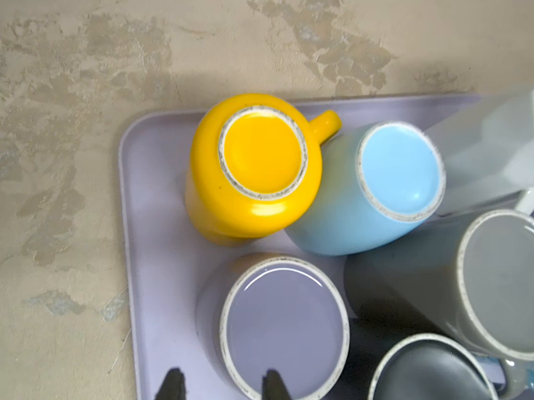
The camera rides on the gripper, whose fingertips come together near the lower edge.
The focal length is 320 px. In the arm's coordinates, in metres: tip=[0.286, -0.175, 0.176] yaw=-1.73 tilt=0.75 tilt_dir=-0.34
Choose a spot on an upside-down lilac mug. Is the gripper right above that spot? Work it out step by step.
Upside-down lilac mug: at (284, 326)
Spot straight below the gripper: (196, 336)
Gap right in the image: about 0.042 m
Gap up in the image: about 0.011 m
Image right, in the arm's axes = (cos(yaw), sin(yaw)) = (cos(-1.73), sin(-1.73)) = (-0.159, -0.987)
Image up, in the arm's axes = (-sin(yaw), cos(yaw)) = (0.987, -0.159)
Move = gap right * image right + gap up * image up = 0.042 * (-0.159, -0.987) + 0.011 * (0.987, -0.159) = (0.004, -0.043) m
New position = tip + move = (0.286, -0.175) + (0.004, -0.043) = (0.290, -0.218) m
Distance to move = sqrt(0.004^2 + (-0.043)^2) = 0.043 m
Lined up (within 0.02 m)? 0.043 >= 0.02, so no
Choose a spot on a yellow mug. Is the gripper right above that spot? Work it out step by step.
Yellow mug: at (255, 167)
Spot straight below the gripper: (196, 336)
Gap right in the image: about 0.024 m
Gap up in the image: about 0.091 m
Image right, in the arm's axes = (cos(yaw), sin(yaw)) = (cos(-1.73), sin(-1.73)) = (-0.159, -0.987)
Image up, in the arm's axes = (-sin(yaw), cos(yaw)) = (0.987, -0.159)
Move = gap right * image right + gap up * image up = 0.024 * (-0.159, -0.987) + 0.091 * (0.987, -0.159) = (0.086, -0.038) m
New position = tip + move = (0.286, -0.175) + (0.086, -0.038) = (0.372, -0.213) m
Distance to move = sqrt(0.086^2 + (-0.038)^2) = 0.094 m
Lined up (within 0.02 m)? 0.094 >= 0.02, so no
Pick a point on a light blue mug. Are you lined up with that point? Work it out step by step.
Light blue mug: at (365, 188)
Spot straight below the gripper: (196, 336)
Gap right in the image: about 0.085 m
Gap up in the image: about 0.081 m
Image right, in the arm's axes = (cos(yaw), sin(yaw)) = (cos(-1.73), sin(-1.73)) = (-0.159, -0.987)
Image up, in the arm's axes = (-sin(yaw), cos(yaw)) = (0.987, -0.159)
Move = gap right * image right + gap up * image up = 0.085 * (-0.159, -0.987) + 0.081 * (0.987, -0.159) = (0.066, -0.097) m
New position = tip + move = (0.286, -0.175) + (0.066, -0.097) = (0.352, -0.272) m
Distance to move = sqrt(0.066^2 + (-0.097)^2) = 0.117 m
Lined up (within 0.02 m)? 0.117 >= 0.02, so no
